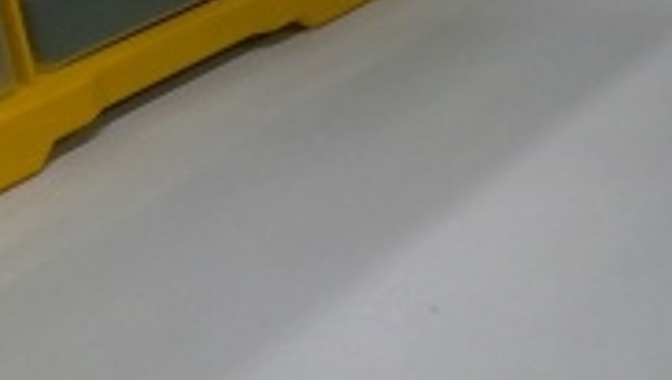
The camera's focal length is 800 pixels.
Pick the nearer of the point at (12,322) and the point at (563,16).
point at (12,322)
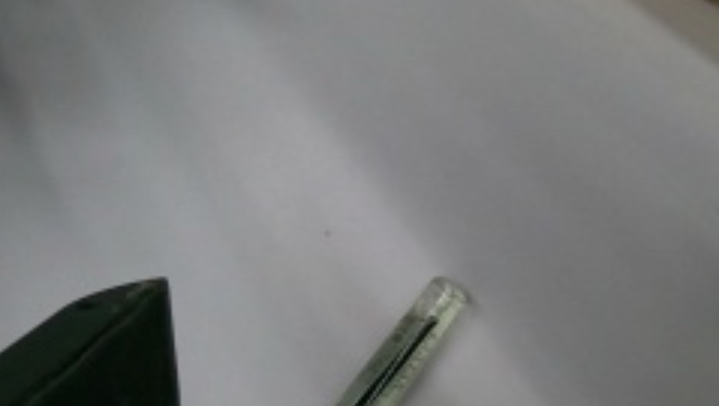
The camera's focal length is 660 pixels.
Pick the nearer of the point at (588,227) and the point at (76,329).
point at (76,329)
